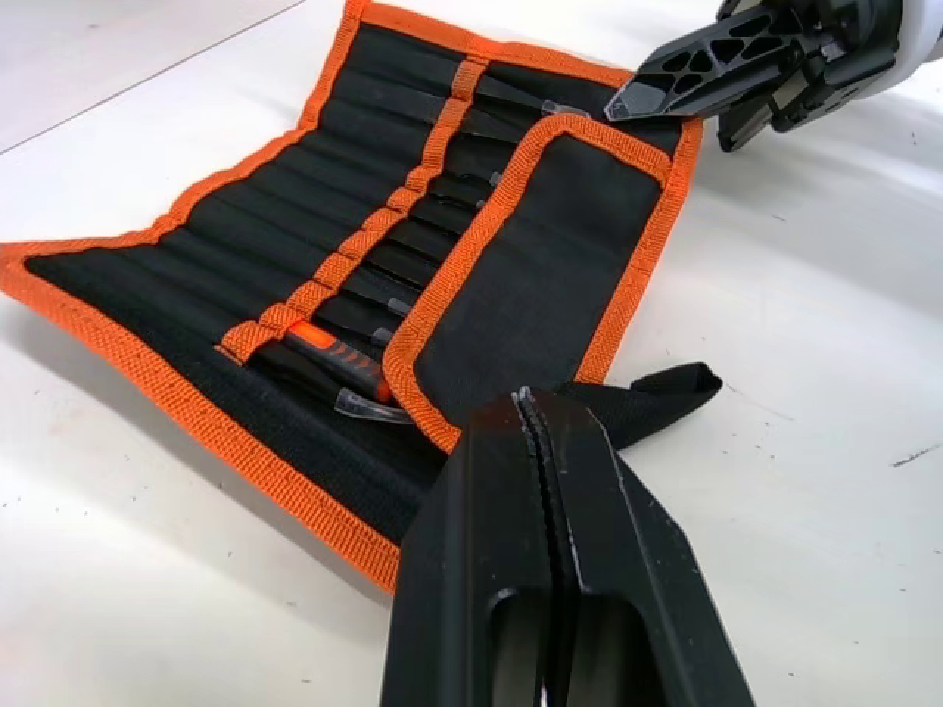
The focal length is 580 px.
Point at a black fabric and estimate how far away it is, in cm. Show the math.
Location: (519, 327)
Edges: (480, 256), (596, 327)
Apparent size = √((596 - 480)² + (327 - 256)²) = 136 px
True size ≈ 4.5 cm
Distance = focal length × true size / apparent size = 580 × 4.5 / 136 = 19.2 cm
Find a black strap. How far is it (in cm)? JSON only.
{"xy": [659, 398], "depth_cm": 16.3}
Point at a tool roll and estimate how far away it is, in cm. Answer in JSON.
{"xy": [450, 224], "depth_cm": 21.0}
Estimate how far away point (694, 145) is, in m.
0.209
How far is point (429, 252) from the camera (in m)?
0.202
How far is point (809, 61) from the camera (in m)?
0.205
